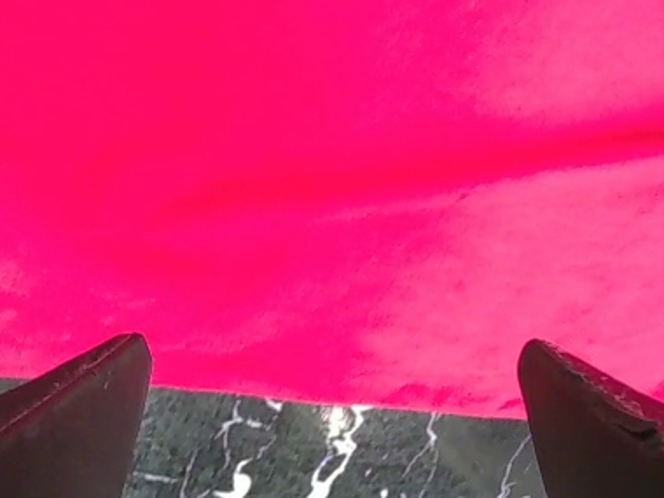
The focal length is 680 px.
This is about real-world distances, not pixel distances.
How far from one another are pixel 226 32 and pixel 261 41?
10mm

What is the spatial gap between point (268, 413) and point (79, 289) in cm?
8.1

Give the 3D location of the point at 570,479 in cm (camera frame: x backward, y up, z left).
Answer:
(-11.6, -4.0, -4.1)

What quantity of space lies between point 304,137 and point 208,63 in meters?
0.04

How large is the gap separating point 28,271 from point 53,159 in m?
0.03

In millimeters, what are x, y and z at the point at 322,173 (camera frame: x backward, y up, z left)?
(-218, 24, 3)

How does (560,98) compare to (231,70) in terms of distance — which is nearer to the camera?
(231,70)

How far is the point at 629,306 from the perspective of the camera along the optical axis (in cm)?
29.3

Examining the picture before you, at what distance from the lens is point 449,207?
0.24 m

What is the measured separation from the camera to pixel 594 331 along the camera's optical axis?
0.29 m

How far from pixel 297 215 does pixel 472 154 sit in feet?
0.22

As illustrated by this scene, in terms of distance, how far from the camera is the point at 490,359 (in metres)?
0.27

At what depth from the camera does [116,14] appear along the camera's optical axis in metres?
0.18

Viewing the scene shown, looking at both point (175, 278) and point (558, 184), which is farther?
point (558, 184)

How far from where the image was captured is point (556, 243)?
0.875 ft

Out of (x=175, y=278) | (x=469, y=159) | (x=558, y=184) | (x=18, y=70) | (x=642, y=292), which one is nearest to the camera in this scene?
(x=18, y=70)

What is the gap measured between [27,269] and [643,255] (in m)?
0.24

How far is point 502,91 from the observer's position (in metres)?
0.23

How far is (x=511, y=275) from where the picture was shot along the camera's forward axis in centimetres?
26.3

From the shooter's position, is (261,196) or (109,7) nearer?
(109,7)

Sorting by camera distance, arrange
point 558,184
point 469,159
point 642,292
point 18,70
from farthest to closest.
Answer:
point 642,292 → point 558,184 → point 469,159 → point 18,70

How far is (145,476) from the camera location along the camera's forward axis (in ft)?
0.77

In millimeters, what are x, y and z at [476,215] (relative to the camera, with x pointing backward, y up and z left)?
(-246, 12, -52)
